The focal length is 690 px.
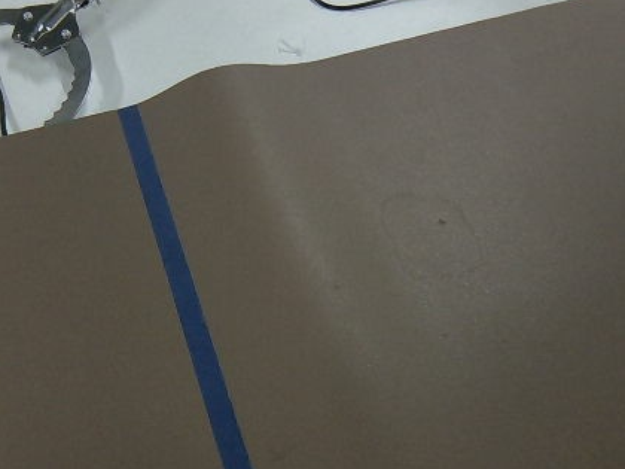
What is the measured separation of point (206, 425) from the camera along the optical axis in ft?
0.870

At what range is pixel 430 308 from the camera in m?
0.295

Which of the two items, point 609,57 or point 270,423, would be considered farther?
point 609,57

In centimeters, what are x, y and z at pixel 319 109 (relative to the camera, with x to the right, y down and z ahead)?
(0.3, -6.3, 35.6)

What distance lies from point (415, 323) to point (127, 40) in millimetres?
359

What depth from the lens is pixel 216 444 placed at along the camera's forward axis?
26.1 centimetres

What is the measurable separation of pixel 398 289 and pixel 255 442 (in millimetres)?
90

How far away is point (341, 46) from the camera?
0.537m

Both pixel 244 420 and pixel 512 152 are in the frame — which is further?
pixel 512 152

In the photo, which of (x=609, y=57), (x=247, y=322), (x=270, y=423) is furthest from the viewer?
(x=609, y=57)

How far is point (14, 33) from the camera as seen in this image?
524 millimetres

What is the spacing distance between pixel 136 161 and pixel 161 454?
0.470ft

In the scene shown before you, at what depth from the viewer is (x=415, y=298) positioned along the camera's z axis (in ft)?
0.976

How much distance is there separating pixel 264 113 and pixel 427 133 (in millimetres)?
82

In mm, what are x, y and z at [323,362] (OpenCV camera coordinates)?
(5, 52, 280)

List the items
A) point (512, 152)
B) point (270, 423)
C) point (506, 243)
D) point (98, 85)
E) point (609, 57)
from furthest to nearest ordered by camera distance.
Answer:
point (98, 85), point (609, 57), point (512, 152), point (506, 243), point (270, 423)

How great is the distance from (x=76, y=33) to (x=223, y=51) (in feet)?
0.365

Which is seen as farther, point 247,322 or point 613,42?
point 613,42

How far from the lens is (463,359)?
282 mm

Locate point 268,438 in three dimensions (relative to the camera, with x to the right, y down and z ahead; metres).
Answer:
(-0.017, 0.079, 0.262)

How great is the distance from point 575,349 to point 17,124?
0.394m

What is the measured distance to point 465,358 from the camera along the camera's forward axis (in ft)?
0.927

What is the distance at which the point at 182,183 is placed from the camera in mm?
328
